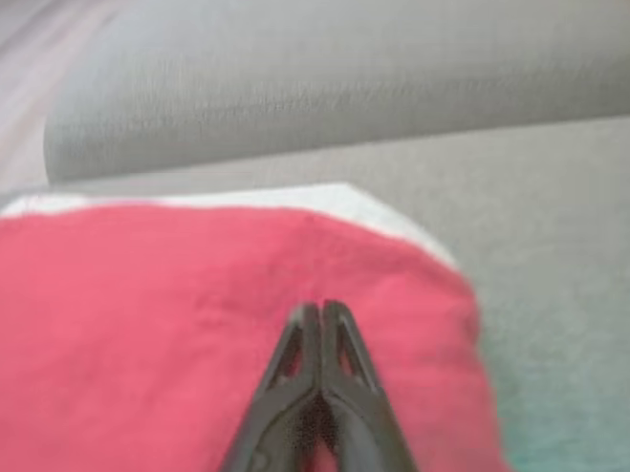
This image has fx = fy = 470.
Work out whether point x=319, y=245 or point x=178, y=54 is the more distant one.
a) point x=178, y=54 b) point x=319, y=245

a) point x=178, y=54

Work out whether point x=532, y=246 or point x=431, y=209 is the more distant one.
a) point x=431, y=209 b) point x=532, y=246

a) point x=431, y=209

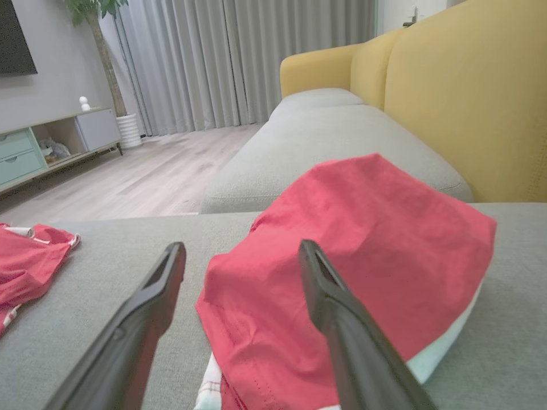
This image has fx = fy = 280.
Work out whether point x=5, y=211 or point x=405, y=164 is the more distant one.
a) point x=405, y=164 b) point x=5, y=211

b) point x=5, y=211

Work out whether point x=235, y=88 or point x=425, y=97 is the more distant one.
a) point x=235, y=88 b) point x=425, y=97

a) point x=235, y=88

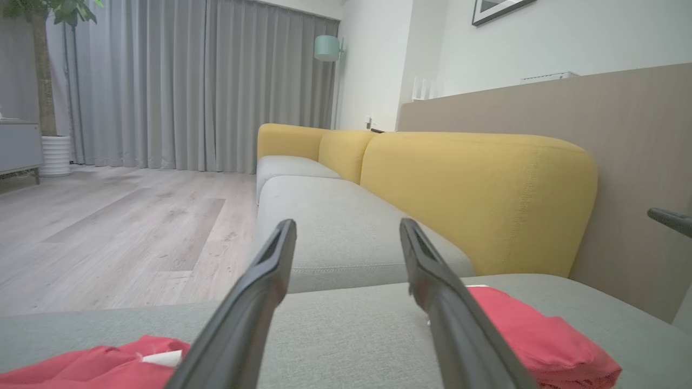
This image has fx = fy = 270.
Work out whether point x=327, y=51 or the yellow backrest located at x=475, y=195 is the more distant one.
a) point x=327, y=51 b) the yellow backrest located at x=475, y=195

a) point x=327, y=51

Work out whether point x=174, y=156 or point x=632, y=88 is the more distant one.
a) point x=632, y=88 b) point x=174, y=156

b) point x=174, y=156

